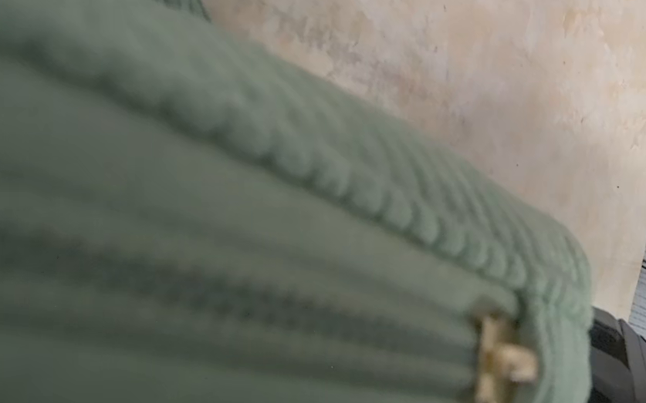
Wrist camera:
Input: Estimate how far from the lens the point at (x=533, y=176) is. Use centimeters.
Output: 33.5 cm.
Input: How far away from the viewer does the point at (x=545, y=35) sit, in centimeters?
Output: 30.3 cm.
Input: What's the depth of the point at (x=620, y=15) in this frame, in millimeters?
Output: 371 mm.
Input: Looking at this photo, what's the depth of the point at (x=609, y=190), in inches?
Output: 17.0 in.
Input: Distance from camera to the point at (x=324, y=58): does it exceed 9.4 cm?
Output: Yep.
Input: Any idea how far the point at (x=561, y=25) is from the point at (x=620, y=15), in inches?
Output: 4.3 in.
